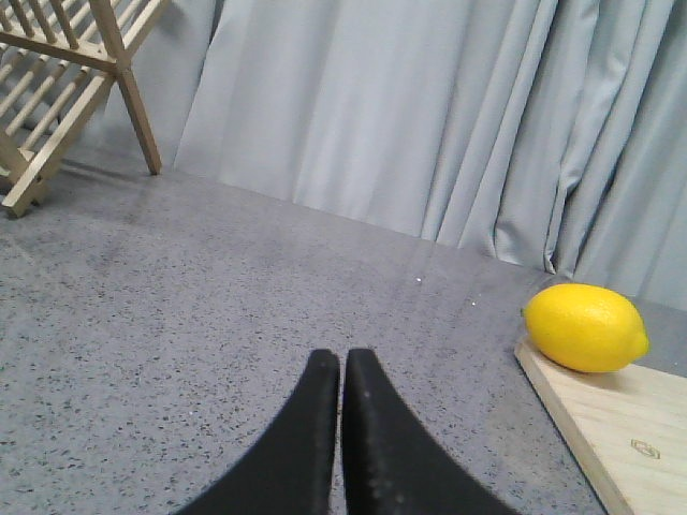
Does the board near [620, 421] lie left or right of the jaws?
[A] left [B] right
Answer: [B]
Give me the side offset to the lemon near [583, 326], measured from the fingertips.
[A] right by 18 cm [B] left by 18 cm
Answer: [A]
Find the depth of the lemon near [583, 326].
[A] 21 cm [B] 39 cm
Answer: [B]
image from the wrist: is it up or down to get on the board near [620, 421]
[A] down [B] up
Answer: [A]
